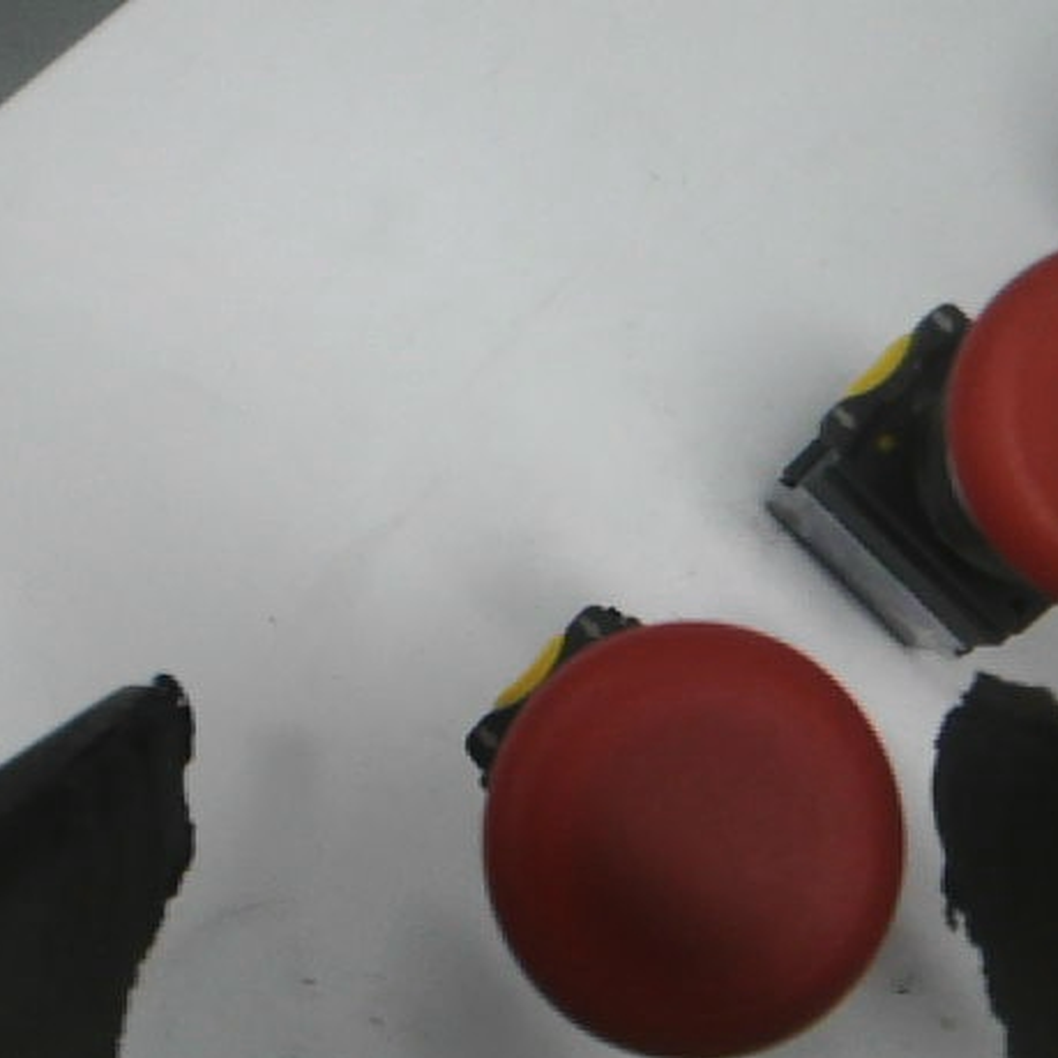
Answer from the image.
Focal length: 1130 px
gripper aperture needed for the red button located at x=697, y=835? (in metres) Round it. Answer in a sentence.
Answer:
That'd be about 0.04 metres.
